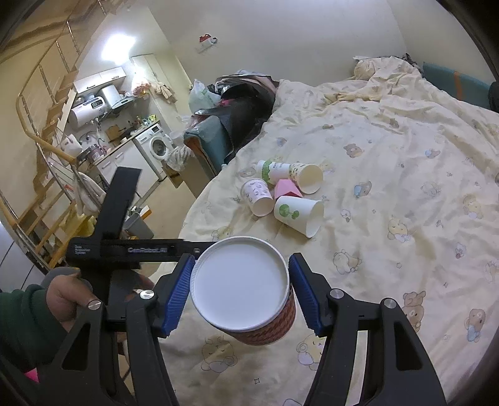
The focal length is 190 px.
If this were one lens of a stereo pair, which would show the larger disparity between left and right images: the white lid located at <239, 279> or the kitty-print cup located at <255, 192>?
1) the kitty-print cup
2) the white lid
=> 2)
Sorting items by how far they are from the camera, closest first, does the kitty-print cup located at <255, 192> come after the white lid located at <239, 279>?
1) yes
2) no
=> 1)
